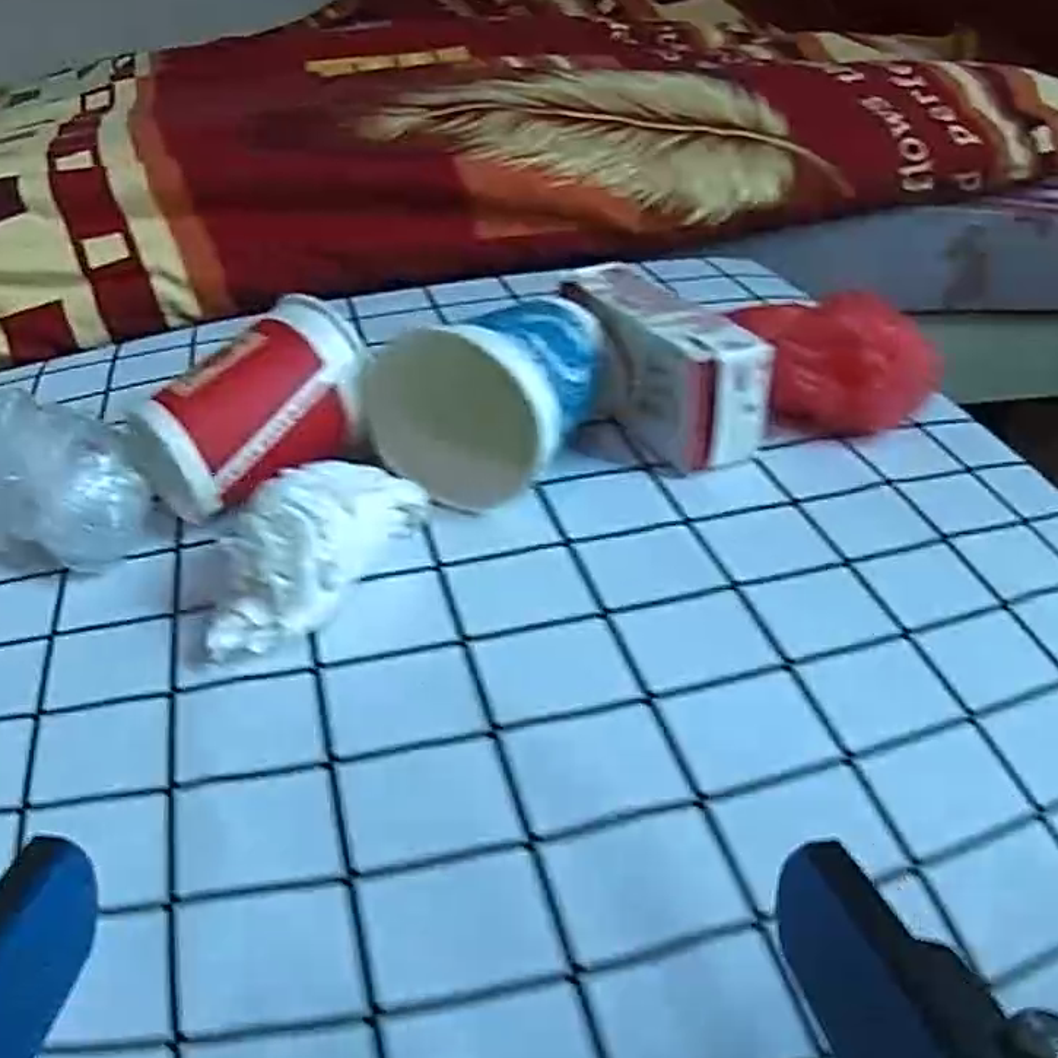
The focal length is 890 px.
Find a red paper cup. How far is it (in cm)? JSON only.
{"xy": [251, 410], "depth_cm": 31.1}
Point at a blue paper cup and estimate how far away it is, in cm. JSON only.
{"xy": [485, 403], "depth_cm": 29.9}
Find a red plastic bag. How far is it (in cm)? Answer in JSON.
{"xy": [850, 359], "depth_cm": 32.1}
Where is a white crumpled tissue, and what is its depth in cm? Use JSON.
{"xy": [302, 556], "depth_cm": 27.6}
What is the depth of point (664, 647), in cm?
26.5
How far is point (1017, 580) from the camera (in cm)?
27.1
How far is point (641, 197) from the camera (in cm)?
52.4
